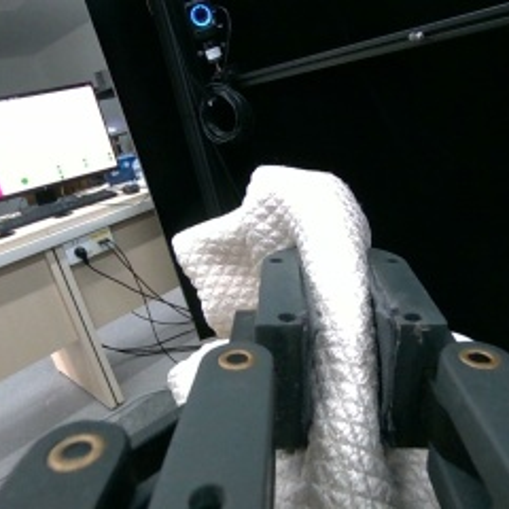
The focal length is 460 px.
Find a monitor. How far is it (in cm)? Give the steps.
Position in the image: (15, 143)
Endpoints: (5, 99), (29, 191)
Size in pixels = √((29 - 5)² + (191 - 99)²) = 95 px
Real size ≈ 34.1 cm
Depth = focal length × real size / size in pixels = 460 × 34.1 / 95 = 165.1 cm
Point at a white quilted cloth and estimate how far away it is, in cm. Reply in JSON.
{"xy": [361, 476], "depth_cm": 7.9}
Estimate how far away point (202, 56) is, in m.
1.32
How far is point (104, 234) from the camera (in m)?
1.63
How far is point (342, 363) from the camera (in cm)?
8.6
